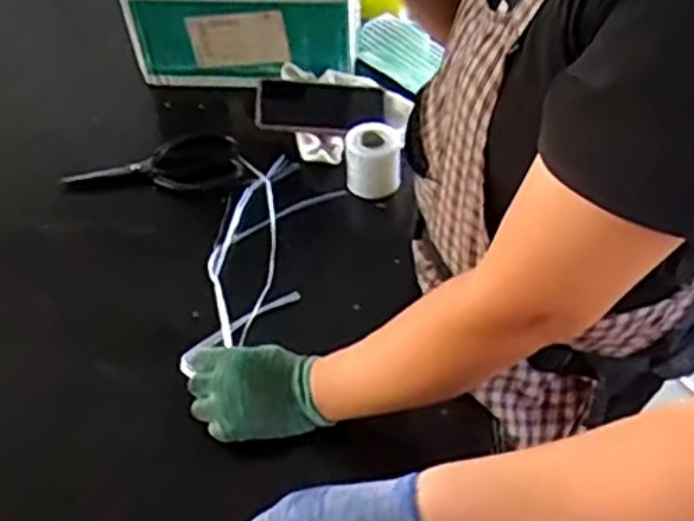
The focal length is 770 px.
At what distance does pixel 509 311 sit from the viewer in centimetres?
51.7

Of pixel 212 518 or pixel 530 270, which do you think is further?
pixel 212 518

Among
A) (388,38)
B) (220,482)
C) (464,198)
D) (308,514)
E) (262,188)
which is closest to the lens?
(308,514)

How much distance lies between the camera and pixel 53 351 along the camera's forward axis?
0.760 metres

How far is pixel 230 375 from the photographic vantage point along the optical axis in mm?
662

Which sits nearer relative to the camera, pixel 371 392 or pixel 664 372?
pixel 371 392

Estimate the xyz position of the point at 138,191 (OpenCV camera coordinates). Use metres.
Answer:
(-0.241, -0.080, 0.895)

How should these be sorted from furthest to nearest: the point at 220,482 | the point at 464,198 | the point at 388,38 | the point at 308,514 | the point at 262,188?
the point at 388,38
the point at 262,188
the point at 220,482
the point at 464,198
the point at 308,514

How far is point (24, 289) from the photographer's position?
80.8cm

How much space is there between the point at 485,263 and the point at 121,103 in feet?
3.370

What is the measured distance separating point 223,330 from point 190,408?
88 millimetres

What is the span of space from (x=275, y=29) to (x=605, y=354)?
530mm

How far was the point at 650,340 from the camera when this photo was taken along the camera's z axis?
2.149 feet

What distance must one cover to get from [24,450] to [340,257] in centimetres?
34.2

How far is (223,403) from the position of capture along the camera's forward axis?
659 mm

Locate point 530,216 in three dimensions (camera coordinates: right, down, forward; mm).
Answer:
(113, -27, 474)

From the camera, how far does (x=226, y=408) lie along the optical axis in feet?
2.150

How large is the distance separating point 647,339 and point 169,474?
426 mm

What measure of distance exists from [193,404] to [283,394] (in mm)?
84

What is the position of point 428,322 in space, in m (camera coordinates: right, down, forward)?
(0.059, 0.045, 0.555)

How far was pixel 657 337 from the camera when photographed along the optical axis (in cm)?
65.4

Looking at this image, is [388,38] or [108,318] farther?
[388,38]

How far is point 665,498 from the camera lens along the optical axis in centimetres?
38.3
